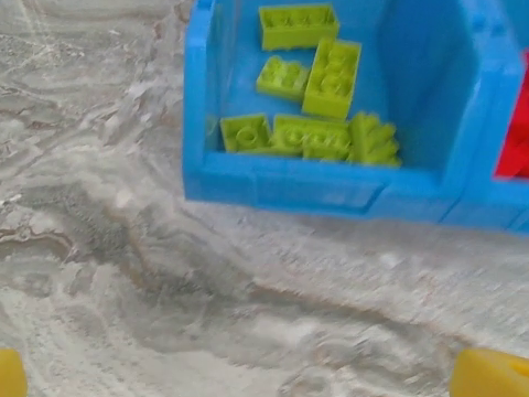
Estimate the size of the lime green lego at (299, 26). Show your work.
Actual size ≈ 6.6 cm
Edge pixels: (261, 29), (339, 24)
Size in the image = √((339 − 261)² + (29 − 24)²) = 78 px
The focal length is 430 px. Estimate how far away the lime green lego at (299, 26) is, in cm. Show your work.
Distance from the camera = focal length × actual size ÷ size in the image = 430 × 6.6 ÷ 78 = 36.4 cm
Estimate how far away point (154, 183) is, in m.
0.300
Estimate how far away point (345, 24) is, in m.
0.389
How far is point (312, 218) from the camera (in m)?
0.287
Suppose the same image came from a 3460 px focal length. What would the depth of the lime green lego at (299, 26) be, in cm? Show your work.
Distance from the camera = focal length × actual size ÷ size in the image = 3460 × 6.6 ÷ 78 = 292.8 cm
